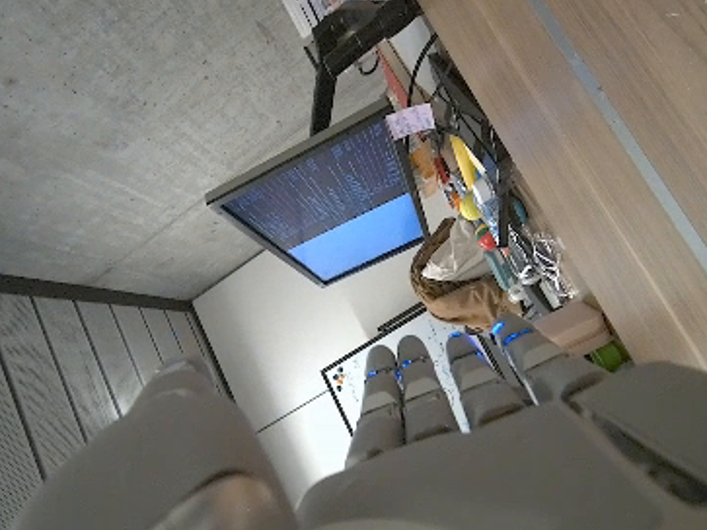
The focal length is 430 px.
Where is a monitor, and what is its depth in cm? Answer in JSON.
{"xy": [326, 205], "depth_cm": 94.6}
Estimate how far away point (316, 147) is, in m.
0.756
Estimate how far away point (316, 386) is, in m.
2.537
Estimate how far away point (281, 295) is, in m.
2.603
